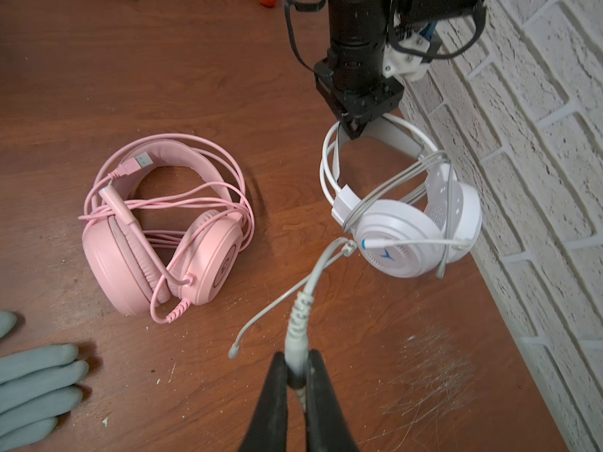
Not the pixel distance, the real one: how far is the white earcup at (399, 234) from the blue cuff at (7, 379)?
40.5 centimetres.
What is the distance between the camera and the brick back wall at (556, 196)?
40.4 centimetres.
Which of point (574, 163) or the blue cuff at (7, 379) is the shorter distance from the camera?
The blue cuff at (7, 379).
